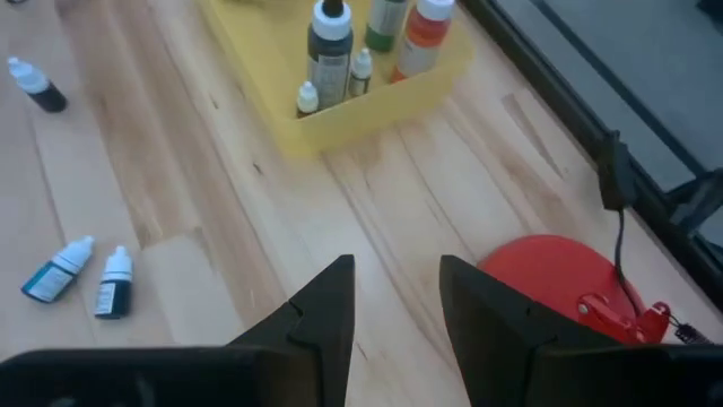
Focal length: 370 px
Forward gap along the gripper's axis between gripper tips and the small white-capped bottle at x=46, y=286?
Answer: 4.1 in
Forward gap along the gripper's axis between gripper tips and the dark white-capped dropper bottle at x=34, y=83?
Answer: 7.6 in
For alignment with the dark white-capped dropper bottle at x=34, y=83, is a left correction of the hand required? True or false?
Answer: true
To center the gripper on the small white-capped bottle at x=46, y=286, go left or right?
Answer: left
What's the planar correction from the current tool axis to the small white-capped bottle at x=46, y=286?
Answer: left: 8.5 in / down: 3.0 in
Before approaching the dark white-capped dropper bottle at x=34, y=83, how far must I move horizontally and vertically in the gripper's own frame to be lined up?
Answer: left: 10.2 in / up: 1.8 in
